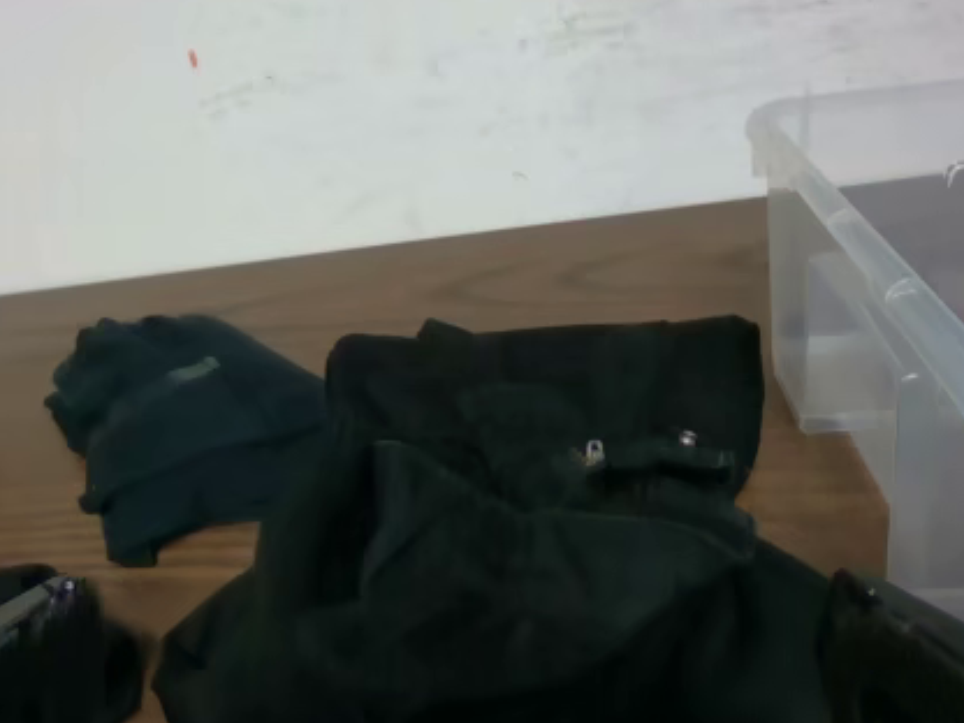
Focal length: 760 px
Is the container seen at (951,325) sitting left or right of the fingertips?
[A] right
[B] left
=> [A]
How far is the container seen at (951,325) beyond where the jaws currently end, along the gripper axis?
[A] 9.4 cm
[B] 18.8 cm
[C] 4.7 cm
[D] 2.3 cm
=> [A]
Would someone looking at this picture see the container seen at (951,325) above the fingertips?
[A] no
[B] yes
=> [B]
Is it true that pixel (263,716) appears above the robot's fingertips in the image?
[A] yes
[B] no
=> [B]
